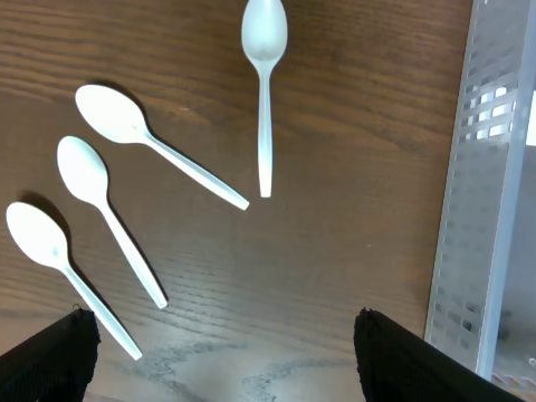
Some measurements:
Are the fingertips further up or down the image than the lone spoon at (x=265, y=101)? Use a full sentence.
In the image, the fingertips appear further down.
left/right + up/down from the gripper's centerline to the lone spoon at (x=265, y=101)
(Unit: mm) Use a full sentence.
The horizontal and vertical correction to target the lone spoon at (x=265, y=101) is 37 mm right and 14 mm up.
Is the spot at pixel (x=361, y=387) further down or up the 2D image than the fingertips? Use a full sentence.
The spot at pixel (x=361, y=387) is further down in the 2D image.
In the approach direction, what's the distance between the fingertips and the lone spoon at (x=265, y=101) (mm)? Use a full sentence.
Along where the gripper points, the separation between its tips and the lone spoon at (x=265, y=101) is 239 mm.
